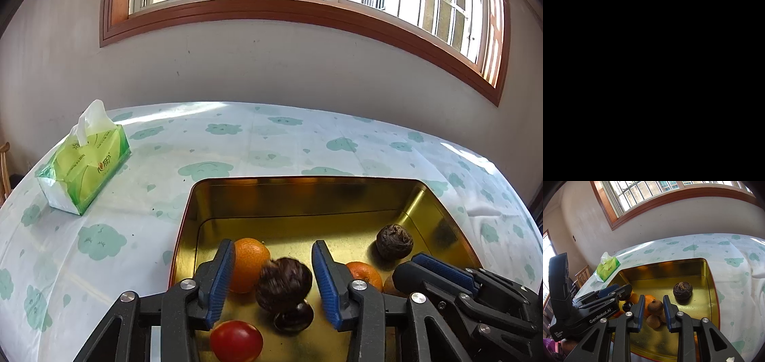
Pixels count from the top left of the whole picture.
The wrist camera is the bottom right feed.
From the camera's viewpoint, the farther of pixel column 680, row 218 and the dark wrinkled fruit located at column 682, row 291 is pixel column 680, row 218.
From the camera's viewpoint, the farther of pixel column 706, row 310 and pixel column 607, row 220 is pixel column 607, row 220.
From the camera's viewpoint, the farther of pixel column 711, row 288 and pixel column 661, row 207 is pixel column 661, row 207.
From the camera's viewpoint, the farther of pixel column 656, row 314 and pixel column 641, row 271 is pixel column 641, row 271.
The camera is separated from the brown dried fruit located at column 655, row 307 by 12.3 cm.
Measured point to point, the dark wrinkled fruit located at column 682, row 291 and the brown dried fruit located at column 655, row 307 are 5.6 cm apart.
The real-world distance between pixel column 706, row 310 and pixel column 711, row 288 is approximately 3.8 cm.
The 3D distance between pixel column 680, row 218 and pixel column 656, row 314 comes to 55.5 cm.
